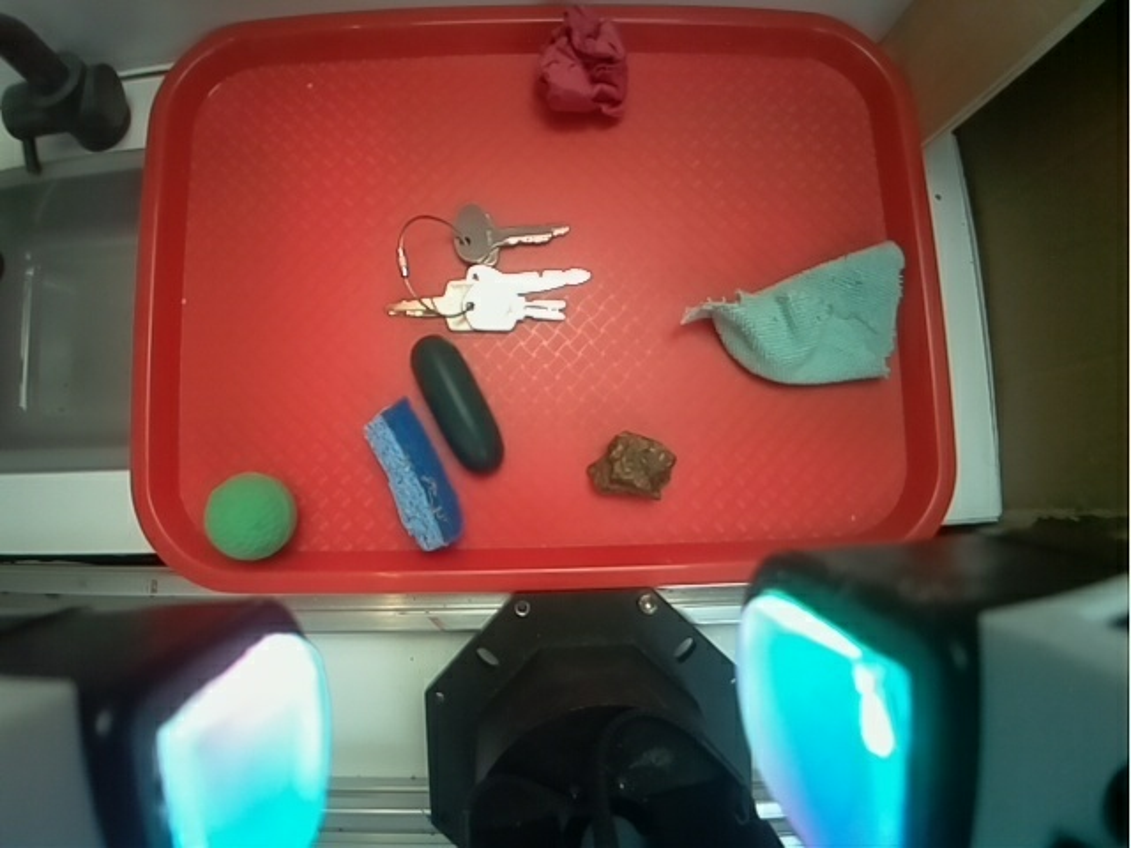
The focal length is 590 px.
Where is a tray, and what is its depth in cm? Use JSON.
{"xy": [265, 211], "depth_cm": 31.7}
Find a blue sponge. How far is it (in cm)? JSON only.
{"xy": [412, 476], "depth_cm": 28.7}
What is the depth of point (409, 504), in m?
0.287
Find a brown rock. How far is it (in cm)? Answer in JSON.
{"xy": [633, 463], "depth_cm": 29.5}
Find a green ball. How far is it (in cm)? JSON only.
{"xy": [251, 514], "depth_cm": 27.8}
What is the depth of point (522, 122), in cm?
32.3
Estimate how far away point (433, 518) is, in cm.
28.5
